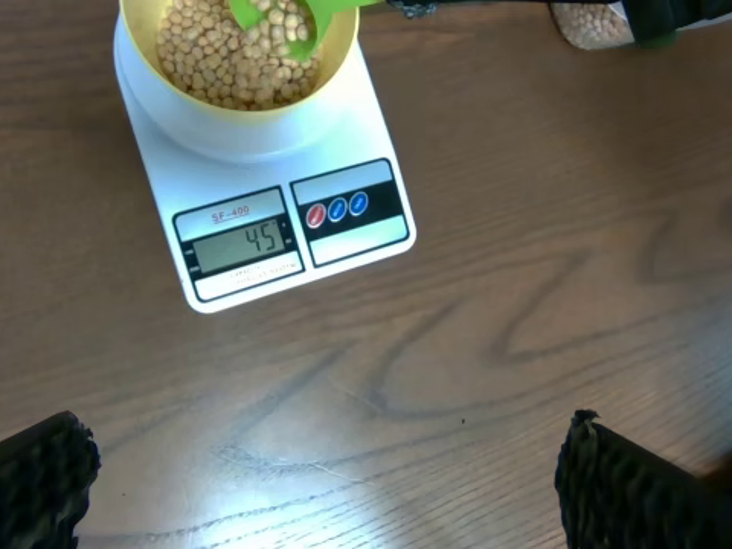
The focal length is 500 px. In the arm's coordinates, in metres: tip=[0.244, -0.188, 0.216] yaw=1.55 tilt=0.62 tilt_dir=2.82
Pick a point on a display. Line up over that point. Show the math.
Display: at (252, 241)
Spot straight below the gripper: (254, 373)
Gap right in the image ≈ -0.006 m
Gap up in the image ≈ 0.081 m
Image right, in the arm's axes = (cos(yaw), sin(yaw)) = (cos(1.55), sin(1.55)) = (0.021, 1.000)
Image up, in the arm's axes = (-sin(yaw), cos(yaw)) = (-1.000, 0.021)
Move = gap right * image right + gap up * image up = -0.006 * (0.021, 1.000) + 0.081 * (-1.000, 0.021) = (-0.081, -0.004) m
New position = tip + move = (0.244, -0.188) + (-0.081, -0.004) = (0.163, -0.192) m
Distance to move = sqrt((-0.081)^2 + (-0.004)^2) = 0.081 m
Lined up before the move (within 0.02 m)? 0.081 >= 0.02, so no
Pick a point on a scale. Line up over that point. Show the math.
Scale: at (282, 220)
Spot straight below the gripper: (254, 373)
Gap right in the image ≈ 0.013 m
Gap up in the image ≈ 0.094 m
Image right, in the arm's axes = (cos(yaw), sin(yaw)) = (cos(1.55), sin(1.55)) = (0.021, 1.000)
Image up, in the arm's axes = (-sin(yaw), cos(yaw)) = (-1.000, 0.021)
Move = gap right * image right + gap up * image up = 0.013 * (0.021, 1.000) + 0.094 * (-1.000, 0.021) = (-0.094, 0.015) m
New position = tip + move = (0.244, -0.188) + (-0.094, 0.015) = (0.150, -0.173) m
Distance to move = sqrt((-0.094)^2 + 0.015^2) = 0.095 m
Lined up before the move (within 0.02 m)? 0.095 >= 0.02, so no
